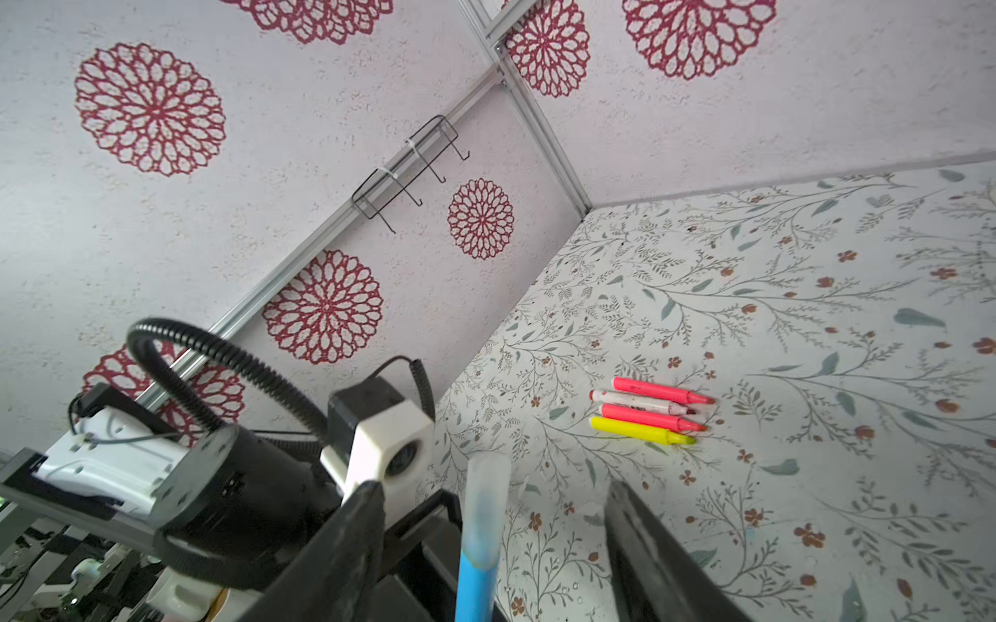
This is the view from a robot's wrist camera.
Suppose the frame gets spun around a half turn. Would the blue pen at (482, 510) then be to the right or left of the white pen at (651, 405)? Right.
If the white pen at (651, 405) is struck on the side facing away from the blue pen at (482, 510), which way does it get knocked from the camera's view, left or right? Left.
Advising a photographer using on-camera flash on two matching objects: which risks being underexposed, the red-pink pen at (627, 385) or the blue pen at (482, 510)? The red-pink pen.
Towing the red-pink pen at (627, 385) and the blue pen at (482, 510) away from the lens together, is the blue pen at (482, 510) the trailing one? Yes.
